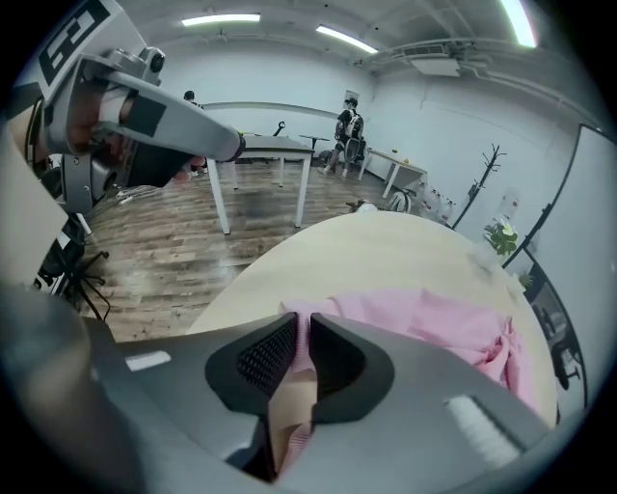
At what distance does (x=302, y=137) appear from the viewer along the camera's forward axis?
351.1 cm

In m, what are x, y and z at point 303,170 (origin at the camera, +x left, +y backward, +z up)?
(0.017, -1.095, 0.577)

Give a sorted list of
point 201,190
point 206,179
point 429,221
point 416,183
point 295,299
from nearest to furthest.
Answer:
point 295,299
point 429,221
point 201,190
point 206,179
point 416,183

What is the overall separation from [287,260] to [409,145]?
4.002 m

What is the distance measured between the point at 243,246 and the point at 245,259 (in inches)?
5.76

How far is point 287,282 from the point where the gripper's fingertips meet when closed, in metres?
0.065

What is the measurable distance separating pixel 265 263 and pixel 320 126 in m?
4.649

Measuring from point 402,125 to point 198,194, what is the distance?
4.452m

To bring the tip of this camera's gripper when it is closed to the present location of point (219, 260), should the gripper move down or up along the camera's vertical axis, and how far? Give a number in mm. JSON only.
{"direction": "down", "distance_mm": 87}

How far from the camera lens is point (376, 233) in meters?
0.278

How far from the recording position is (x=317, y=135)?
3.601 metres

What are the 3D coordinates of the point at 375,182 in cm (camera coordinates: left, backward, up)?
(-177.2, -333.1, 150.9)

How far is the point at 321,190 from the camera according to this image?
2.338 m

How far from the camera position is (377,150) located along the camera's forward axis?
3.427 m

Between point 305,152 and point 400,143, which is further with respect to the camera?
point 400,143

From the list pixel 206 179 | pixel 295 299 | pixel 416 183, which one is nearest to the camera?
pixel 295 299

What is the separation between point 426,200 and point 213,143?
3363 millimetres

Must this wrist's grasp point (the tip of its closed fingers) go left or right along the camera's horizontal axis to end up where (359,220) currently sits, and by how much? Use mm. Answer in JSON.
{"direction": "right", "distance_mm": 124}

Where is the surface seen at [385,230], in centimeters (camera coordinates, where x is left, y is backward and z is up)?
(-17.5, -29.6, 2.7)

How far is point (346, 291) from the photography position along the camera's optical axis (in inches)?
6.71

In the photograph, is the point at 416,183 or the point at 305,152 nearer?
the point at 305,152

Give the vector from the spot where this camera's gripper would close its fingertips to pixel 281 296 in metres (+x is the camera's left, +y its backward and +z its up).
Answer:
(0.019, -0.048, -0.007)

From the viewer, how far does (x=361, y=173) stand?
306.6 centimetres

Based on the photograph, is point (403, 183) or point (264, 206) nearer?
point (264, 206)

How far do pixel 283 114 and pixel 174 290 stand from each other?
4.252m

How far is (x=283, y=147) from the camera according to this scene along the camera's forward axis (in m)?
0.948

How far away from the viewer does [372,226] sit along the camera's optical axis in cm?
29.7
